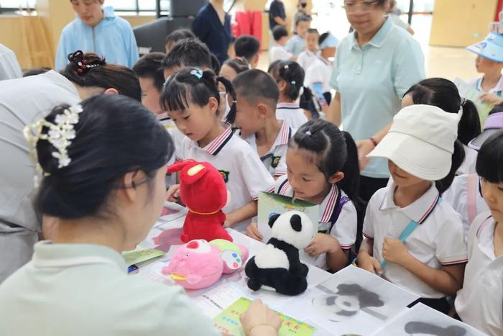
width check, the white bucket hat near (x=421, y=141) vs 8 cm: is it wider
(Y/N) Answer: Y
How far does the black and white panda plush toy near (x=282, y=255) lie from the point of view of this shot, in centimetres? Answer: approx. 163.7 cm
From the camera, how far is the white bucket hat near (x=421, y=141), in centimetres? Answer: approx. 176.0 cm
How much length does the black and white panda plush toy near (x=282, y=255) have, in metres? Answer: approx. 0.198 m
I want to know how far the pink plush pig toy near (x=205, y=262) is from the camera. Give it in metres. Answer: approx. 1.632 m
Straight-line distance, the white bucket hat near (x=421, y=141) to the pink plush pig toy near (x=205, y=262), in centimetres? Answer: approx. 63.2 cm
